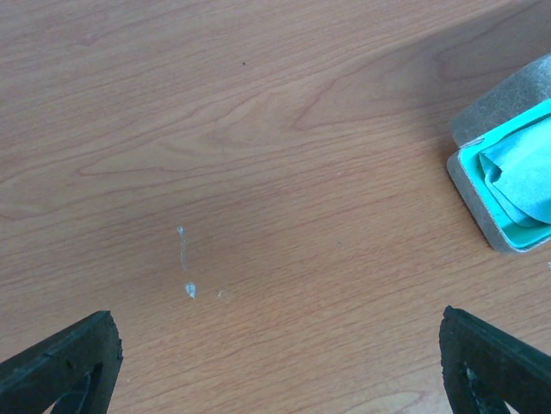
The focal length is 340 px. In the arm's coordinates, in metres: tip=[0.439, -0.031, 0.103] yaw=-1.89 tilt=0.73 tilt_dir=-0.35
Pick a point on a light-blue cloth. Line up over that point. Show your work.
Light-blue cloth: pixel (515, 163)
Going straight down, the gripper lands at: (273, 322)
Offset right in the picture ≈ 0.142 m
Offset up in the picture ≈ 0.087 m
Picture right, in the arm's axes = (cos(yaw), sin(yaw)) = (cos(-1.89), sin(-1.89)) = (-0.314, -0.949)
Picture up, in the arm's axes = (-sin(yaw), cos(yaw)) = (0.949, -0.314)
Move = offset right × picture right + offset up × picture up = 0.142 × (-0.314, -0.949) + 0.087 × (0.949, -0.314) = (0.038, -0.162) m
New position = tip + move = (0.439, -0.031) + (0.038, -0.162) = (0.477, -0.193) m
Distance to move = √(0.038² + (-0.162)²) = 0.166 m
Lined up to begin with (within 0.02 m)? 0.166 ≥ 0.02, so no
